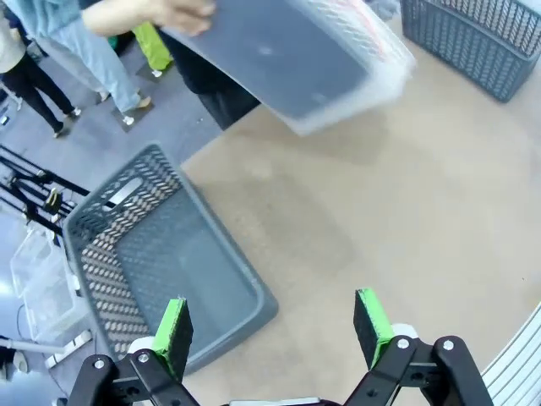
Of the spot at pixel (x=61, y=301) and the spot at pixel (x=390, y=214), the one with the larger depth is the spot at pixel (x=61, y=301).
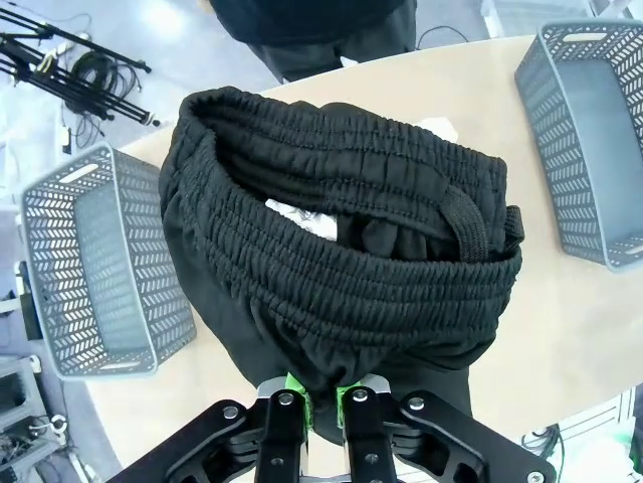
Of the spot at pixel (x=152, y=197) and the spot at pixel (x=212, y=188), the one with the larger depth is the spot at pixel (x=152, y=197).
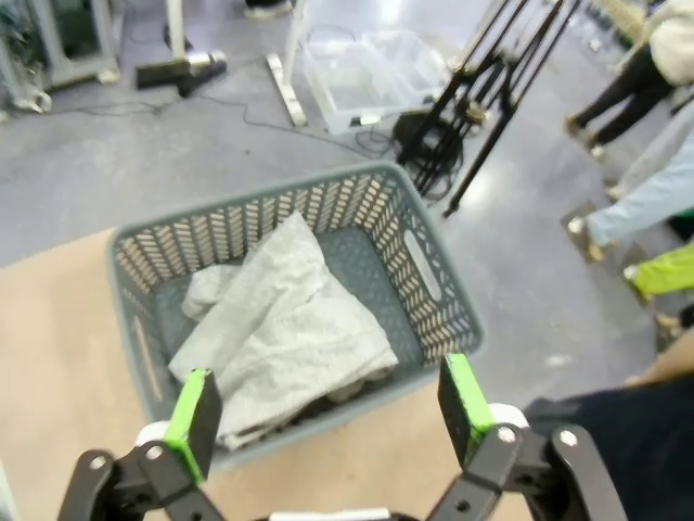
Of the spot at pixel (x=419, y=83) and the grey basket located at (x=428, y=271), the one with the larger depth is the spot at pixel (x=419, y=83).
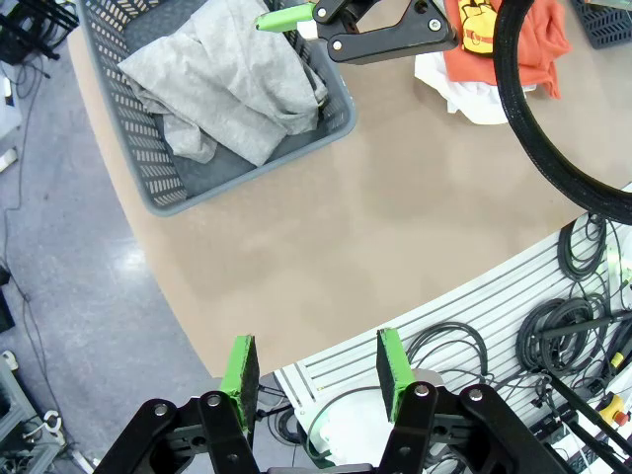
Of the yellow graphic located at (x=479, y=28) and the spot at pixel (x=531, y=280), the one with the larger depth is the spot at pixel (x=531, y=280).
